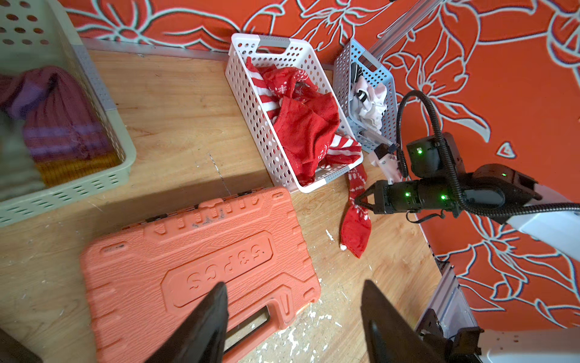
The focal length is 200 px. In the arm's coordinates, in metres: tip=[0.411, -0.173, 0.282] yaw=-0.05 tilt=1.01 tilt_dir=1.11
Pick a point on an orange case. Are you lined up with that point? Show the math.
Orange case: pixel (194, 267)
Where the gripper would land if it went straight down: (206, 280)
Gap right in the picture ~ -0.017 m
Gap up in the picture ~ 0.014 m
Picture right, in the arm's axes = (cos(yaw), sin(yaw)) = (cos(-0.05), sin(-0.05)) = (0.999, -0.050)
Picture up, in the arm's axes = (-sin(yaw), cos(yaw)) = (0.050, 0.999)
Move = gap right * picture right + gap up * picture up = -0.017 * (0.999, -0.050) + 0.014 * (0.050, 0.999) = (-0.016, 0.015) m
New position = tip + move = (0.411, -0.173) + (-0.016, 0.015) = (0.395, -0.158) m
Length of the move = sqrt((-0.016)**2 + 0.015**2) = 0.022 m
Lined up (within 0.02 m)? 0.022 >= 0.02, so no
